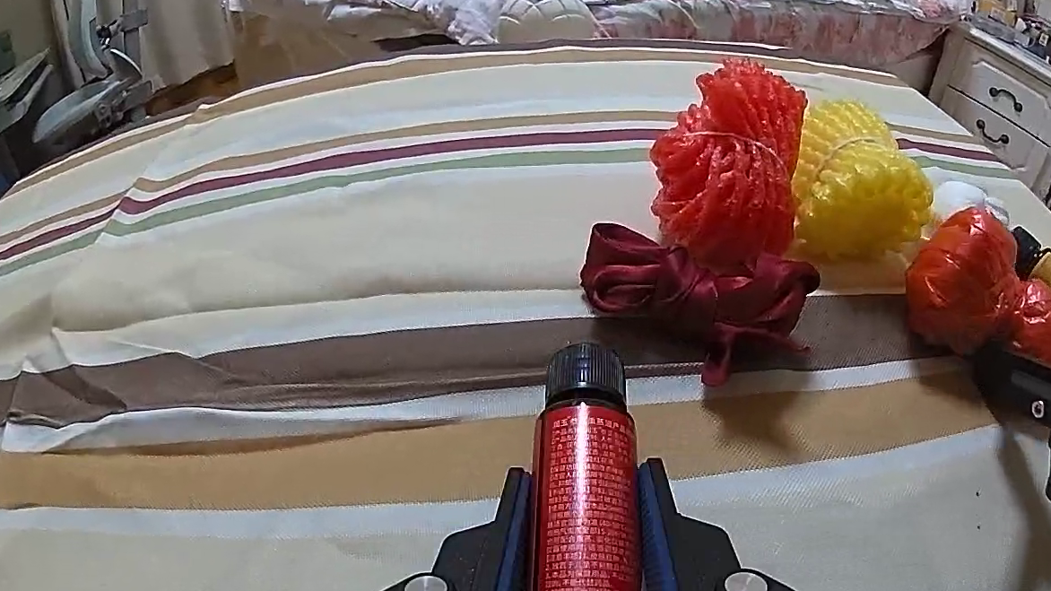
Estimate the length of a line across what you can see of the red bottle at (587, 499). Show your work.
Actual size ≈ 2.1 cm
Edge pixels: (532, 499), (636, 499)
Size in the image = 636 − 532 = 104 px
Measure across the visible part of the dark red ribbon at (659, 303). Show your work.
Actual size ≈ 6.2 cm
Edge pixels: (584, 289), (792, 330)
Size in the image = √((792 − 584)² + (330 − 289)²) = 212 px
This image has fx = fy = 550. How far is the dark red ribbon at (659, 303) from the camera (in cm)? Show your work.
Distance = focal length × actual size / size in the image = 550 × 6.2 / 212 = 16.1 cm
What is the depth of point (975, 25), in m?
1.223
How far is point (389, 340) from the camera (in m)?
0.162
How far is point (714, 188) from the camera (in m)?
0.162
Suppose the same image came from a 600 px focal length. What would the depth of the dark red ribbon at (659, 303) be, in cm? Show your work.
Distance = focal length × actual size / size in the image = 600 × 6.2 / 212 = 17.5 cm
